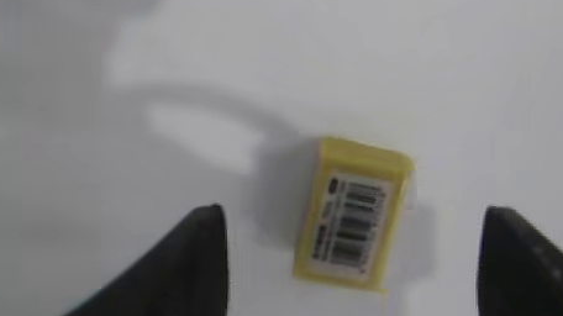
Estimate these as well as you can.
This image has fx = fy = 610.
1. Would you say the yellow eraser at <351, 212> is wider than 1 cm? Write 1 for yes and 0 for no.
1
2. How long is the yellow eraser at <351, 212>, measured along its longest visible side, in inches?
1.3
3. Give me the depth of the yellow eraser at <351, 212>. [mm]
140
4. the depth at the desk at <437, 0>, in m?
0.140
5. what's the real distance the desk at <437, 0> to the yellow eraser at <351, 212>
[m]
0.053
